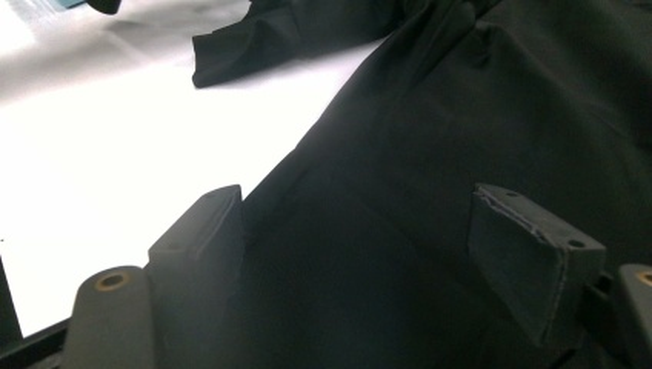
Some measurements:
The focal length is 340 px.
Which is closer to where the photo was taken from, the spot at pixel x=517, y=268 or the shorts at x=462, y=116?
spot at pixel x=517, y=268
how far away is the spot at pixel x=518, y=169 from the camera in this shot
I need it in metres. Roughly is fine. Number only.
0.15
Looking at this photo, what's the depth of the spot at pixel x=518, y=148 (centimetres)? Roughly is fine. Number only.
16
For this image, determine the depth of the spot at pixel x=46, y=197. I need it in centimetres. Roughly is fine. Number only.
18
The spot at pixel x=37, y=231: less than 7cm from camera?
Nope.
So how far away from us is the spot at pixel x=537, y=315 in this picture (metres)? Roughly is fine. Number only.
0.07
